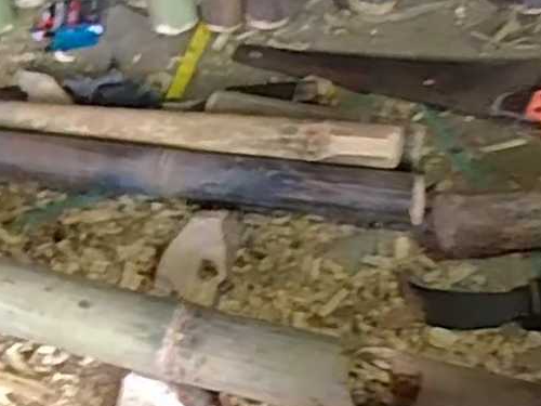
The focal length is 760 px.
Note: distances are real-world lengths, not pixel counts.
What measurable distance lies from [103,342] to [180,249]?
15.2 centimetres

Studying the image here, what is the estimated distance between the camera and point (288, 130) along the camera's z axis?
2.745ft

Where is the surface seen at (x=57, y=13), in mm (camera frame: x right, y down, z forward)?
(-305, -274, 1088)

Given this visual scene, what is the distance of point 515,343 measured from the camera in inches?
29.08

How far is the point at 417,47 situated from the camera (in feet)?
3.293

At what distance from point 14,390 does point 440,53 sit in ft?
2.150

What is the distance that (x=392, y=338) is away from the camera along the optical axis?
0.757 metres

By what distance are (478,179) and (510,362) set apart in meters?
0.227

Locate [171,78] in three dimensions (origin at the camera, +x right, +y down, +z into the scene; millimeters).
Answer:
(-131, -167, 1009)

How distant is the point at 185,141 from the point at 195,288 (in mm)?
185

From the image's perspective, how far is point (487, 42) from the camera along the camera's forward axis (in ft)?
3.251

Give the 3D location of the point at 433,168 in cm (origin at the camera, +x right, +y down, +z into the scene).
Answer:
(18.9, -4.1, 87.9)

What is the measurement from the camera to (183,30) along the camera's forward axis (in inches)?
41.67

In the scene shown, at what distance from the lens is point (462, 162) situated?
0.882 meters

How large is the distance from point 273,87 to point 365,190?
0.218 metres

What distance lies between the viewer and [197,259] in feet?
2.553

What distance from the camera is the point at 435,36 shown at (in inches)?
39.78
